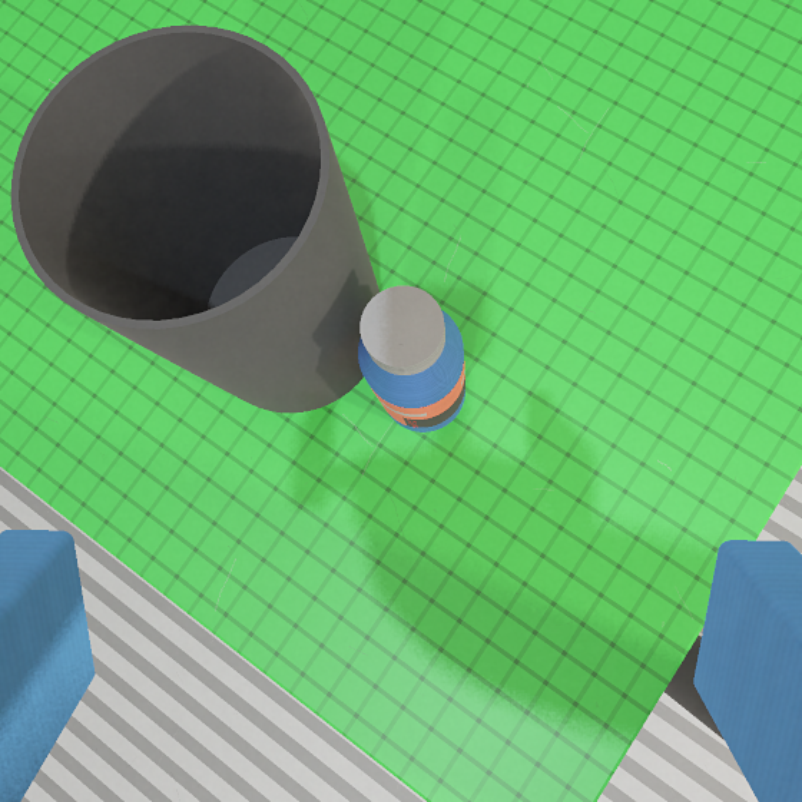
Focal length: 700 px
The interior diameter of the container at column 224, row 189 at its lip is 9.7 cm.
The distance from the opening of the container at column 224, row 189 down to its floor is 15.1 cm.
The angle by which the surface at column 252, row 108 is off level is 89°.
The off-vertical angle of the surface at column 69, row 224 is 1°.
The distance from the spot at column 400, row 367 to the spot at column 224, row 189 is 13.7 cm.
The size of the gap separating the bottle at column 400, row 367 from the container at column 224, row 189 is 0.7 cm.
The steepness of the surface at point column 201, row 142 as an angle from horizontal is 89°.
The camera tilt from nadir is 13°.
